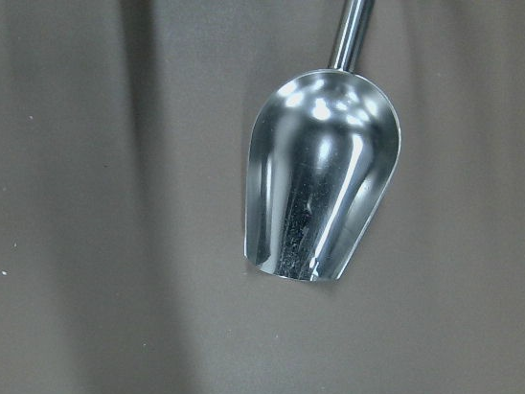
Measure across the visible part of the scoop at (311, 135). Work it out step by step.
Physical size ≈ 9.6 cm
Edge pixels: (253, 126), (398, 150)
Size in pixels = √((398 - 253)² + (150 - 126)²) = 147 px
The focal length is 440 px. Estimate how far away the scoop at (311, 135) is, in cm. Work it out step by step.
Distance = focal length × physical size / size in pixels = 440 × 9.6 / 147 = 28.7 cm
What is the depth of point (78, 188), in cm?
32.9
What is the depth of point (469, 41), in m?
0.32
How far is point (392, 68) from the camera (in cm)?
31.8
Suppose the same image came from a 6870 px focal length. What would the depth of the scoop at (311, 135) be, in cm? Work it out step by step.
Distance = focal length × physical size / size in pixels = 6870 × 9.6 / 147 = 448.7 cm
